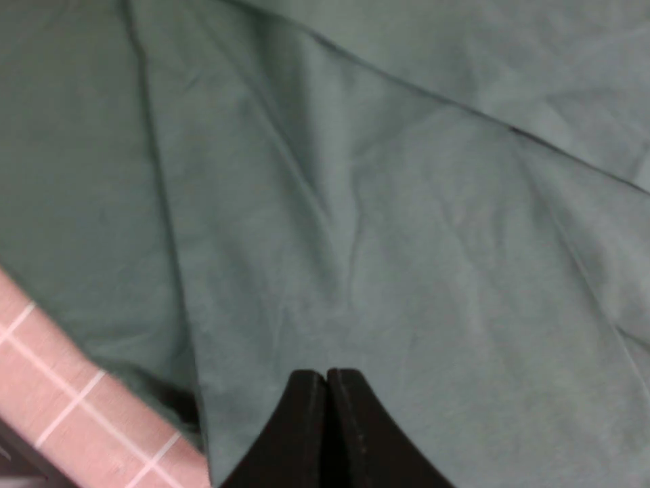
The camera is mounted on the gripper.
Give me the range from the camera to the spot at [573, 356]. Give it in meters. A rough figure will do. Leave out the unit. 0.30
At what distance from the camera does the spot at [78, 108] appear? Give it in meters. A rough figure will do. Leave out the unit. 0.30
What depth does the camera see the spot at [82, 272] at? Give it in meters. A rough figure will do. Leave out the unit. 0.30
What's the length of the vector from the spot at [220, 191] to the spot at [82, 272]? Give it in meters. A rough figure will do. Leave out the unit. 0.08
